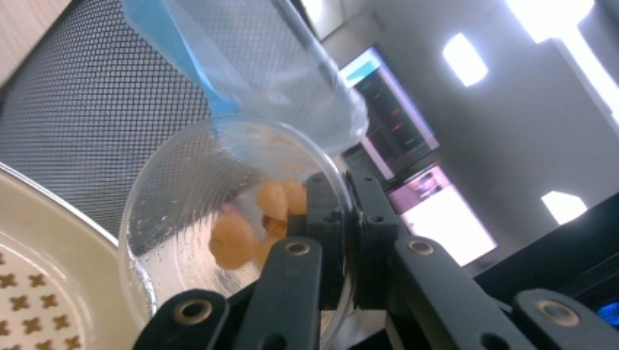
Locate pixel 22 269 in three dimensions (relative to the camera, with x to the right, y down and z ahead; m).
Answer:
(-0.130, 0.043, 0.143)

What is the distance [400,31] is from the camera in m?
2.23

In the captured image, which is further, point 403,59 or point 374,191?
point 403,59

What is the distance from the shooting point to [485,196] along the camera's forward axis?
6.831ft

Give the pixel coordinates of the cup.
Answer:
[181, 212]

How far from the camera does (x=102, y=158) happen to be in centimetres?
21.6

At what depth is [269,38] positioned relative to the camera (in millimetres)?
175

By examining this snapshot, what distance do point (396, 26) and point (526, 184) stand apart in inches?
53.77

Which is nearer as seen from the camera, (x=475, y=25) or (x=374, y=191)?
(x=374, y=191)

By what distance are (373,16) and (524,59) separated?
1038 mm

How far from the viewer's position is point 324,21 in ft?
7.78

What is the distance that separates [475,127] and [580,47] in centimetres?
74.5

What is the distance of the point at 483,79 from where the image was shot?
210.1cm

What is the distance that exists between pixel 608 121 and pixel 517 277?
1.48 metres

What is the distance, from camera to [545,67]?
1992 mm

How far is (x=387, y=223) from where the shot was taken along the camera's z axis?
75mm

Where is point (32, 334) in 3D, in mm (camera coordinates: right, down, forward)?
(-117, 68, 134)
